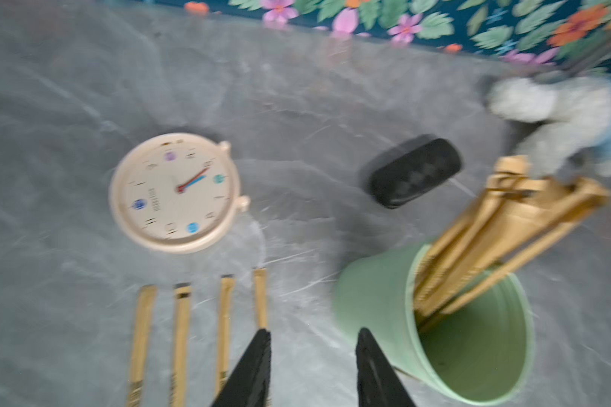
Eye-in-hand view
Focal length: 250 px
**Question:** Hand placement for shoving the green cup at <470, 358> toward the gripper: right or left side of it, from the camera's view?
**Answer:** Right.

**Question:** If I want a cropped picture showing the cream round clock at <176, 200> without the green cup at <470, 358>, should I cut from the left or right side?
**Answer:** Right.

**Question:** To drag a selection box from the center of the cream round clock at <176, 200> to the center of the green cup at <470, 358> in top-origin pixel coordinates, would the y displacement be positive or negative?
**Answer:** Positive.

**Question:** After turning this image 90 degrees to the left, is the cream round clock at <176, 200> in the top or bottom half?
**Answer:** Bottom.

